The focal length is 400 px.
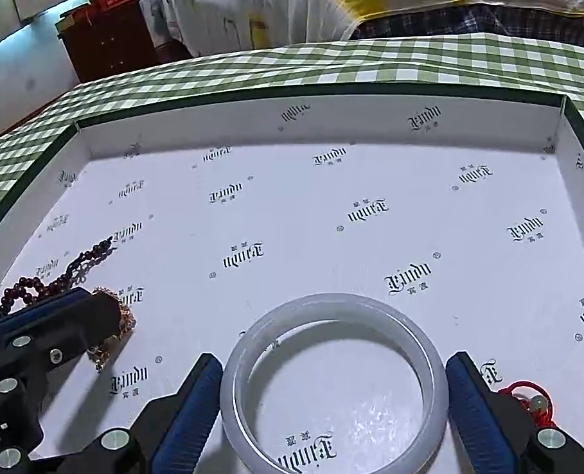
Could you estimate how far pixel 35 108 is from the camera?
80.13 inches

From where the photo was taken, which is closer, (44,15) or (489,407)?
(489,407)

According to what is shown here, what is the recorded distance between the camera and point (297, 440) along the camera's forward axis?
11.4cm

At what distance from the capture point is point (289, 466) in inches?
4.23

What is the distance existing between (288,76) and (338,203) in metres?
0.161

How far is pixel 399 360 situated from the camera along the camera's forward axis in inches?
4.95

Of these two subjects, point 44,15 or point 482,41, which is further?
point 44,15

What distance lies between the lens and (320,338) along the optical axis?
138mm

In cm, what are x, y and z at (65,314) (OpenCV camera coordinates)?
(-8.4, 2.7, 12.7)

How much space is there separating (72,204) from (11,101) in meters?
2.484

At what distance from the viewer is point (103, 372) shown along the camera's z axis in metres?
0.147

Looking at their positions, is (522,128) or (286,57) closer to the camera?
(522,128)

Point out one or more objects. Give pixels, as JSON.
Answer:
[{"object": "red cord charm", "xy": [527, 399]}, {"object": "white jade bangle", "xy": [335, 404]}]

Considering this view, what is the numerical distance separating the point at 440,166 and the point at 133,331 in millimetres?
165

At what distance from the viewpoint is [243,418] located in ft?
0.362

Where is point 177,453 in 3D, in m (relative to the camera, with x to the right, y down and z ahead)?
(-0.027, 0.048, 0.078)

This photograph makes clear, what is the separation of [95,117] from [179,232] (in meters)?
0.139

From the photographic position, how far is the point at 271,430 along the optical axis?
0.118 metres
